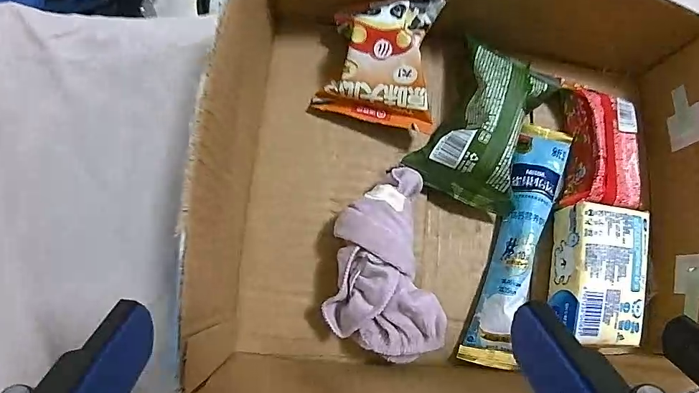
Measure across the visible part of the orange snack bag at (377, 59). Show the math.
Actual size: about 7.8 cm
Endpoints: (371, 122), (383, 1)
Apparent size = sqrt((383 - 371)^2 + (122 - 1)^2) = 122 px
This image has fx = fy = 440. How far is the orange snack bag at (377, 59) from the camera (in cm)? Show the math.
Depth = focal length * actual size / apparent size = 440 * 7.8 / 122 = 28.1 cm
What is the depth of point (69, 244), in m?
0.27
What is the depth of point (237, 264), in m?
0.25
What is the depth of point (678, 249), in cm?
24.4
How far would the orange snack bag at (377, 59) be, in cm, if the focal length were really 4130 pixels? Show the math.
Depth = focal length * actual size / apparent size = 4130 * 7.8 / 122 = 264.0 cm
